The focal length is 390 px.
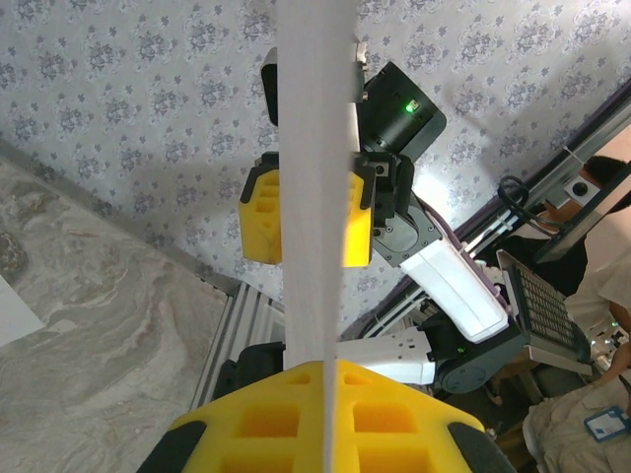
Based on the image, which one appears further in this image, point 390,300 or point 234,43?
point 390,300

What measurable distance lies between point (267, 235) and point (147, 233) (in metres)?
0.68

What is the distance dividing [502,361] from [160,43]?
0.69m

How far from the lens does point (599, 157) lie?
0.68 m

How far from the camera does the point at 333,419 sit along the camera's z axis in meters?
0.06

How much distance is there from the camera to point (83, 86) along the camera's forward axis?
64.8 centimetres

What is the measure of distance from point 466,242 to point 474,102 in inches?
10.44

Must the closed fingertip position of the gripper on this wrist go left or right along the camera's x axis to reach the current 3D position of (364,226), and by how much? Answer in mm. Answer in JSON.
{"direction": "right", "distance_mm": 22}

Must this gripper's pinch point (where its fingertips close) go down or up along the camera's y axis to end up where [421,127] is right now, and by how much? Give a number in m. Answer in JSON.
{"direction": "up", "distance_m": 0.129}

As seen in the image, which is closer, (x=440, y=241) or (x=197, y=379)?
(x=440, y=241)

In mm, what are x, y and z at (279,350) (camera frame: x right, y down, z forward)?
(-55, 151, 517)

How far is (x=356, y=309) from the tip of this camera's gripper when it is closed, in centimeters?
79.4

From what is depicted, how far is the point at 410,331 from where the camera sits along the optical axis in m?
0.52

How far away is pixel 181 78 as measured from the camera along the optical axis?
64.0cm

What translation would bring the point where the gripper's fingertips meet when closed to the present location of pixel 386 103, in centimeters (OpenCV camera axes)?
(5.4, -14.5, 22.7)

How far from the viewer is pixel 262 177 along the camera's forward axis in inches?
9.20

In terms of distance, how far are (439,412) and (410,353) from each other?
1.478ft

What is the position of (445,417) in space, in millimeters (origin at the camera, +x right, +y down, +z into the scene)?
(21, 30, 63)

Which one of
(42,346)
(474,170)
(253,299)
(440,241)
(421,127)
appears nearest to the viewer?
(421,127)

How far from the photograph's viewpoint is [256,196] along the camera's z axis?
0.22m

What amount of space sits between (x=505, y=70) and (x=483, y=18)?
0.296 ft

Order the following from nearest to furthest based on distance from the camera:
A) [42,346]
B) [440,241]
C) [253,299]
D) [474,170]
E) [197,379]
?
1. [440,241]
2. [42,346]
3. [197,379]
4. [474,170]
5. [253,299]

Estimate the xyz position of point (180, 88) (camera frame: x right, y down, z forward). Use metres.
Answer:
(-0.235, -0.251, 0.648)

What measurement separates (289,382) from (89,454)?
0.48 m

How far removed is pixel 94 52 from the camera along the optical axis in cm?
62.2

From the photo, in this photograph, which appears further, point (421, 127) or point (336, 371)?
point (421, 127)

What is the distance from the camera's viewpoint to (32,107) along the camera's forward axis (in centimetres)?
66.6
